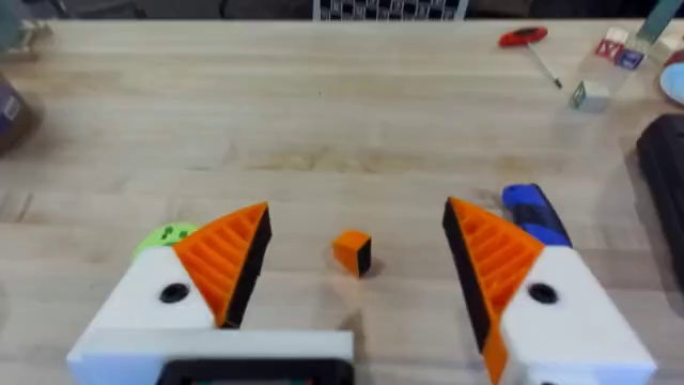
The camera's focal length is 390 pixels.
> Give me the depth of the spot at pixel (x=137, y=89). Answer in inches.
The camera is 23.9 inches from the spot at pixel (x=137, y=89).
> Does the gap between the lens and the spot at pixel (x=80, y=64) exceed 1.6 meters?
No
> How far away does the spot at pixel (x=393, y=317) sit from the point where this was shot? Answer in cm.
It's 40.9 centimeters away.
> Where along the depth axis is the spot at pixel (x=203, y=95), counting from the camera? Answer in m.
0.591 meters from the camera.
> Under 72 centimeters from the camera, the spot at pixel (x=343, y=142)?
Yes
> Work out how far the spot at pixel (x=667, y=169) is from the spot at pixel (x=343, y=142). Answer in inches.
approx 14.9 inches
